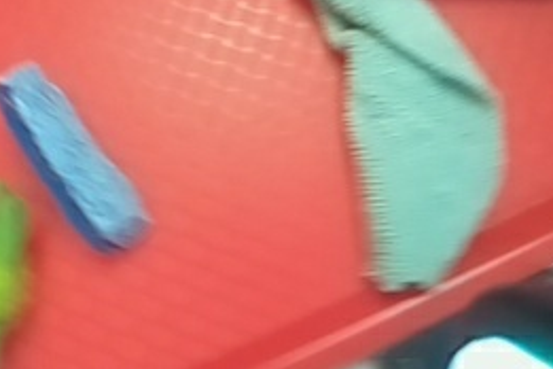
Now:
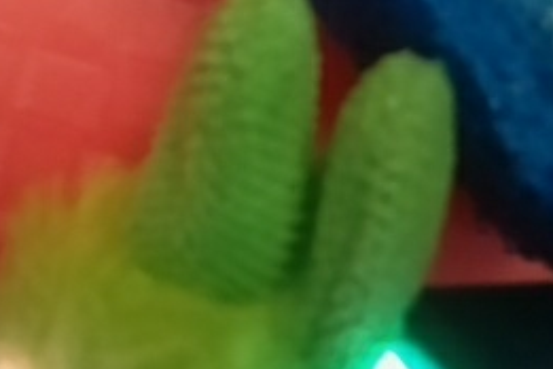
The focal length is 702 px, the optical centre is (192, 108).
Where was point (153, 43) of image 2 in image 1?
[21, 187]
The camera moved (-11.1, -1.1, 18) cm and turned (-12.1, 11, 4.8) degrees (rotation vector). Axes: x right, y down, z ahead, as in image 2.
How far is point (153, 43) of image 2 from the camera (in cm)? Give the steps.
Same point in image 1: (21, 187)
Lens distortion: small
Corrected for the turn = (21, 187) rotated by (12.1, -11, -4.8) degrees = (-129, 59)
Shift in x = -129 − 153 = -282 px
Pixels from centre = -129 − 192 = -321 px
Depth = (focal length × move right − pixels from centre × move ahead) / shift = (702 × (-11.1) − (-321) × 18) / (-282) = (-7792.2 − (-5778)) / (-282) = -2014.2 / (-282) = 7.1 cm
